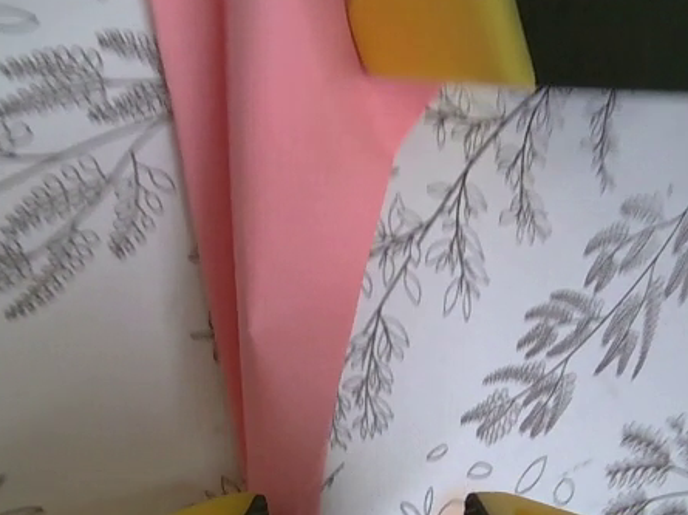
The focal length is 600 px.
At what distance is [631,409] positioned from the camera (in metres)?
0.15

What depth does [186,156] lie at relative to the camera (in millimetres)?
106

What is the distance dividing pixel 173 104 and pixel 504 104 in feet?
0.25

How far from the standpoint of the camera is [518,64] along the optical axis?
0.09 metres

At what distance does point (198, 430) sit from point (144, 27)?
0.07 metres

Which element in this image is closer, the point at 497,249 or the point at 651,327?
the point at 497,249

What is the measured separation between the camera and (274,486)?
0.343 ft

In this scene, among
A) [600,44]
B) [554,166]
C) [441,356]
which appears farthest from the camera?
[554,166]

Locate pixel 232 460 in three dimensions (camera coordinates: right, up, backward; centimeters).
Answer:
(-2.0, -3.6, -10.4)

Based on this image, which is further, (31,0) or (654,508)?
(654,508)

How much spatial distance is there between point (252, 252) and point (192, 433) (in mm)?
33

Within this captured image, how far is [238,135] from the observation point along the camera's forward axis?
106 mm

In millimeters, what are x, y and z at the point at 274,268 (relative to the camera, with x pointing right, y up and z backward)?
(-12, -2, -107)

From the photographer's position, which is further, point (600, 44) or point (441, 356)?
point (441, 356)

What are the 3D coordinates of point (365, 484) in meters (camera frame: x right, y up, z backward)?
(0.004, -0.044, -0.115)

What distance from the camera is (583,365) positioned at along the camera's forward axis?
0.14 metres

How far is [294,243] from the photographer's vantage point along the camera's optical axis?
10.9 centimetres

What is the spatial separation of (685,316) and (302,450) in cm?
11.7

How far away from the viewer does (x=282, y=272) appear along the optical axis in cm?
10.8

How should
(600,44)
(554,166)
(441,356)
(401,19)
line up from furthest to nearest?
(554,166), (441,356), (401,19), (600,44)

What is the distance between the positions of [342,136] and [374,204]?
0.01 meters

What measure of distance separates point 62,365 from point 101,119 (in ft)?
0.13

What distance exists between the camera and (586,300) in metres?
0.15
